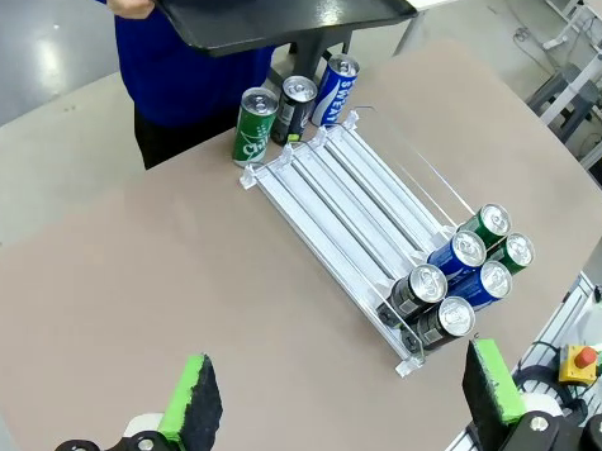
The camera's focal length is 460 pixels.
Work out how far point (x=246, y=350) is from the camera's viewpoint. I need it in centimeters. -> 58.7
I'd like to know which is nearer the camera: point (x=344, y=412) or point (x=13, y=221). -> point (x=344, y=412)
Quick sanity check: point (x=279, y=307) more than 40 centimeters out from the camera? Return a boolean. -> true
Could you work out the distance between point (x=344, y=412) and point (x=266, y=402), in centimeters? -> 10.5
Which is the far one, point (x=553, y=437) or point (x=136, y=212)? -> point (x=136, y=212)
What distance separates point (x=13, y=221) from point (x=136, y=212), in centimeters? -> 113.2
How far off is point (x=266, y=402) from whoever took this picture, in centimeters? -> 56.2
